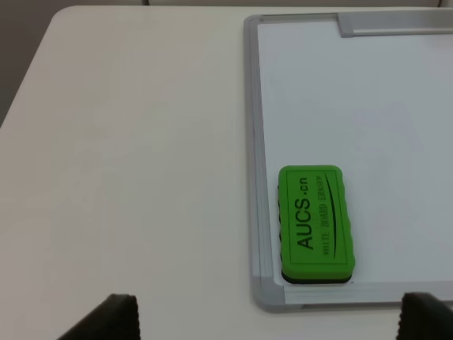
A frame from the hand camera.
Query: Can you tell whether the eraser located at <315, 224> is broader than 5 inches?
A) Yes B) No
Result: B)
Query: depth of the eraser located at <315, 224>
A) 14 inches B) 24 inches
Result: A)
